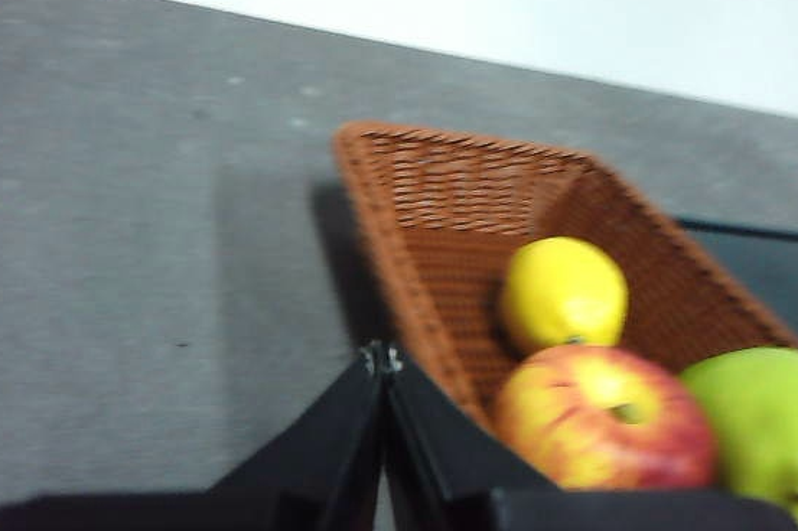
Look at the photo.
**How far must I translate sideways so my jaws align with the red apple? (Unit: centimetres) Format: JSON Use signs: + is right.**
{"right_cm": 7.1}

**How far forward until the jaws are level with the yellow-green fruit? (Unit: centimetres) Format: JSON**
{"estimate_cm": 7.1}

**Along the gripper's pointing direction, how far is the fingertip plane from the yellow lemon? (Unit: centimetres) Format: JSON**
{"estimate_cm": 15.5}

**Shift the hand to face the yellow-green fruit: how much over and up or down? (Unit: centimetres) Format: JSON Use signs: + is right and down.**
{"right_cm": 13.4, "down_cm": 6.8}

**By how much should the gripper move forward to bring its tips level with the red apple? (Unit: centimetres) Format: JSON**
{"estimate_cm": 6.0}

